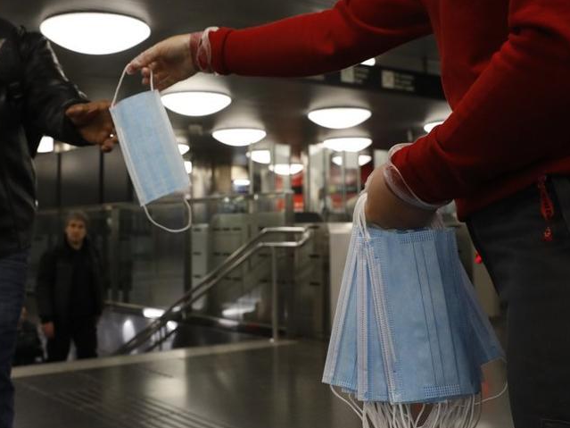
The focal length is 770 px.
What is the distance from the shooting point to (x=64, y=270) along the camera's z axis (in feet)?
23.8

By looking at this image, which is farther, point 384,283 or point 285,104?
point 285,104

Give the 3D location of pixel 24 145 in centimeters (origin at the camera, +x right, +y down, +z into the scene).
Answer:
(-72, -19, 210)

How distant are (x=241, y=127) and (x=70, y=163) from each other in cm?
584

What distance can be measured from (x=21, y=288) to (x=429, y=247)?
4.39 ft

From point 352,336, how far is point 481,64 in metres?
0.39

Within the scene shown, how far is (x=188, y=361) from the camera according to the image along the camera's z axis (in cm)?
617

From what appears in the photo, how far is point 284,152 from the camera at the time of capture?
55.3ft

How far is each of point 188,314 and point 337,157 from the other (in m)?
6.95

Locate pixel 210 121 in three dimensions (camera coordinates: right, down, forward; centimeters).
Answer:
(-146, -180, 1492)

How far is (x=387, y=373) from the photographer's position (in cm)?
101

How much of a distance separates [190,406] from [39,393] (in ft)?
3.40

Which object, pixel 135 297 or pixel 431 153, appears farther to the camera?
pixel 135 297

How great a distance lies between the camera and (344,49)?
1274 millimetres

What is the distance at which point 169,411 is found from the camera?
4.45 meters

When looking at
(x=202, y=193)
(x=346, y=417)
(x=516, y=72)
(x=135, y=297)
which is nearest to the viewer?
(x=516, y=72)

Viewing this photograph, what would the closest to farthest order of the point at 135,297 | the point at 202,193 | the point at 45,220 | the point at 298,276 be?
the point at 298,276 < the point at 135,297 < the point at 45,220 < the point at 202,193

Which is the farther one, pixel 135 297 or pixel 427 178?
pixel 135 297

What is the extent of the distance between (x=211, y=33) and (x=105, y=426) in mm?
3154

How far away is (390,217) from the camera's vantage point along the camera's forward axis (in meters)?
0.99

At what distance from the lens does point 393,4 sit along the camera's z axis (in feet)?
3.99

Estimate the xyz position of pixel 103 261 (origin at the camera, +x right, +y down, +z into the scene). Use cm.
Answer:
(-328, 85, 1379)

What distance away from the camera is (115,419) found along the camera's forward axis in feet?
13.9
